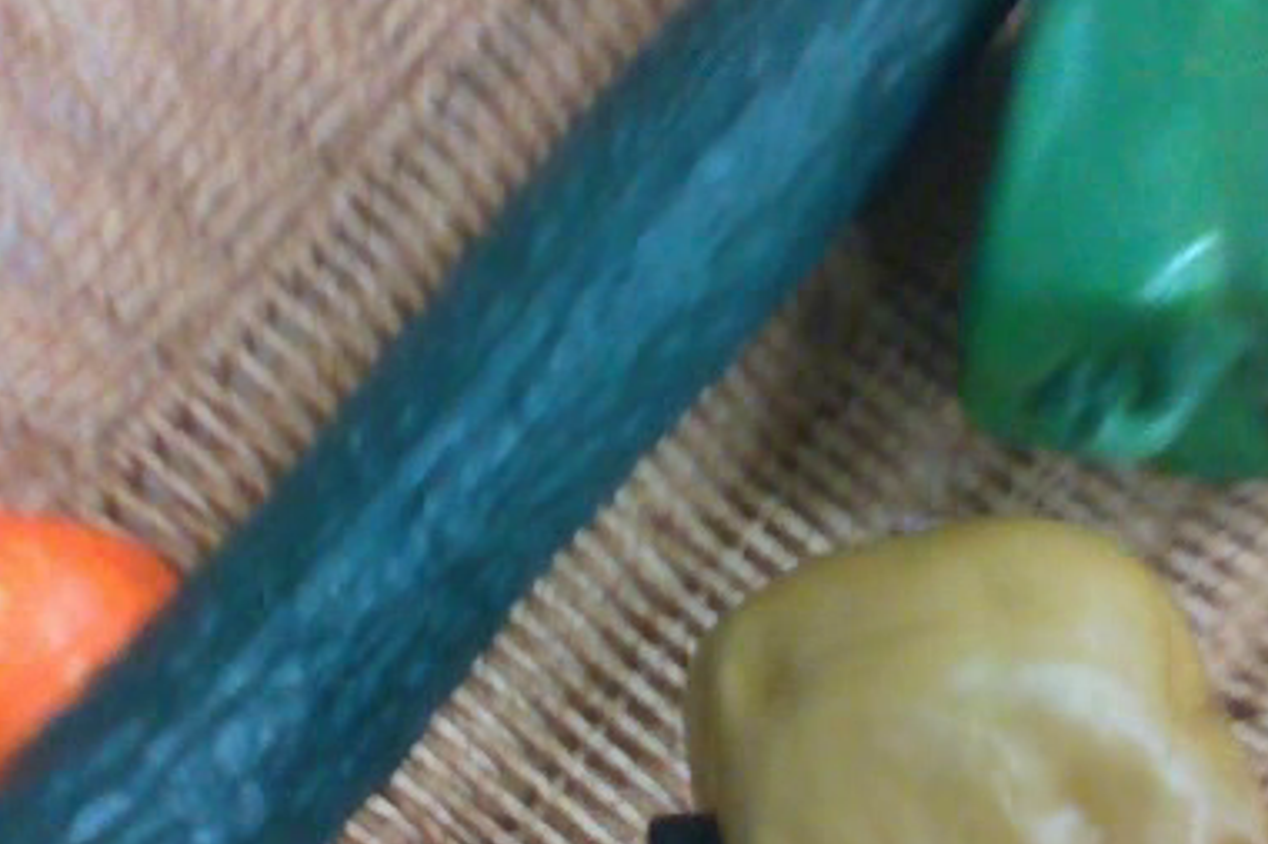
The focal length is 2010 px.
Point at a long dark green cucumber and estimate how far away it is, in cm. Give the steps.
Pixel: (188, 792)
Edges: (277, 489), (470, 664)
Apparent size = √((470 - 277)² + (664 - 489)²) = 261 px
Real size ≈ 3.1 cm
Distance = focal length · real size / apparent size = 2010 · 3.1 / 261 = 23.9 cm
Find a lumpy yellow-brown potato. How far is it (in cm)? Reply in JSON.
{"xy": [976, 775], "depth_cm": 15.9}
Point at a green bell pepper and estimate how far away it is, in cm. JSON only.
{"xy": [1219, 281], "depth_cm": 25.0}
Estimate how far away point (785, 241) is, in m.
0.26
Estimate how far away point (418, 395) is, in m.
0.24
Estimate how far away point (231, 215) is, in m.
0.31
